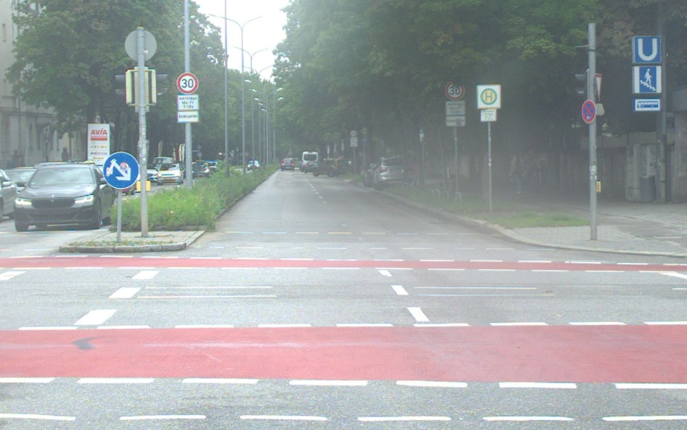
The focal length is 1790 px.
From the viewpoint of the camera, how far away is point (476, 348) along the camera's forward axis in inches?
562

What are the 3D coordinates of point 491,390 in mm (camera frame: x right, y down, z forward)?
(975, 1146, 11854)

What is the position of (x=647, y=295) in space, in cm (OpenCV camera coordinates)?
(337, 88, 1988)

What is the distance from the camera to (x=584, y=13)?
153 feet

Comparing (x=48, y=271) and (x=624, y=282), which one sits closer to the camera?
(x=624, y=282)

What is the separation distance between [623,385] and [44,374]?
4.04 m

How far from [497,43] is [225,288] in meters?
29.8

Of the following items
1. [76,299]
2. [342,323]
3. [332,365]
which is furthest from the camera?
[76,299]

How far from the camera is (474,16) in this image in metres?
51.8

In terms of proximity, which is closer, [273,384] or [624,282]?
[273,384]

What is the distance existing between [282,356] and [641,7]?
120ft

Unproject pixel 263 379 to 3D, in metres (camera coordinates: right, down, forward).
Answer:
(-0.55, 1.12, 12.30)

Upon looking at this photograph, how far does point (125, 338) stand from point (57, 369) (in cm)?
230

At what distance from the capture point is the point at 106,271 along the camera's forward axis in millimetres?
23452

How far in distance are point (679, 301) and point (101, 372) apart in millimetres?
8218

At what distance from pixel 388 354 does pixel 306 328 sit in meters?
2.21

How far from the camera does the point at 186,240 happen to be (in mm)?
29855

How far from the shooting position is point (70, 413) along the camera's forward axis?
10592mm

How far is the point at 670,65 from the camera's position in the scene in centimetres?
4700

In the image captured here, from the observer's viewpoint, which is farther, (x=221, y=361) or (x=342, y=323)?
(x=342, y=323)

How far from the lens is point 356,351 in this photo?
45.4 feet

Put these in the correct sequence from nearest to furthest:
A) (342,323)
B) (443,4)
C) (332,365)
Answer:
(332,365), (342,323), (443,4)

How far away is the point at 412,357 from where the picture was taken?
1350 cm
